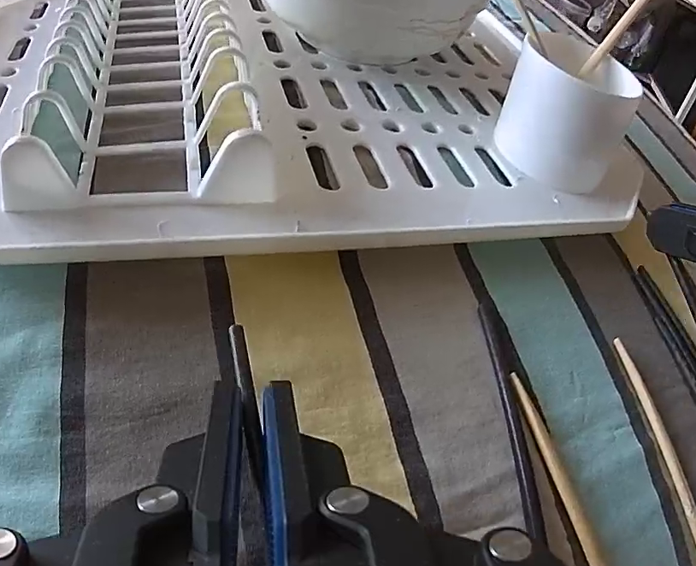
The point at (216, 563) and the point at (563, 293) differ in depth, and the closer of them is the point at (216, 563).
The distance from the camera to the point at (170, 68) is 260 mm.
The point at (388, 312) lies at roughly 196 mm from the camera.
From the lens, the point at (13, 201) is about 166 mm away.
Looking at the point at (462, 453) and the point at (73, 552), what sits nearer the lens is the point at (73, 552).
